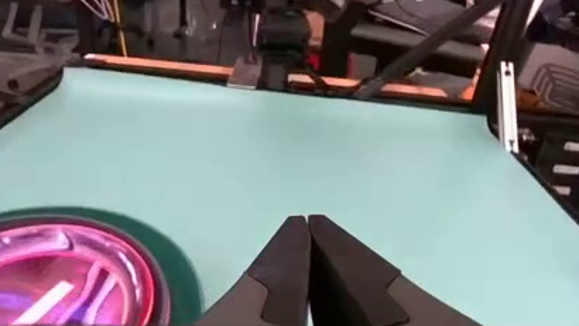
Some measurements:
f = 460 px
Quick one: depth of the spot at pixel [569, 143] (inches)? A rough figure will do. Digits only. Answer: 33
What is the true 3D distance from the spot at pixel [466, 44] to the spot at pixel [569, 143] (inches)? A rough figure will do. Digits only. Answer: 13
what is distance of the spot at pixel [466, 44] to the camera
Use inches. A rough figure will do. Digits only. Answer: 41
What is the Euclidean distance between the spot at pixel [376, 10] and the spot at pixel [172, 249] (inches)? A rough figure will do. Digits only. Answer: 38
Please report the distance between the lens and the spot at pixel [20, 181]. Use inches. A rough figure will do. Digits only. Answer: 19
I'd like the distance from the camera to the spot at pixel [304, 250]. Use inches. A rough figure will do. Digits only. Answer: 3
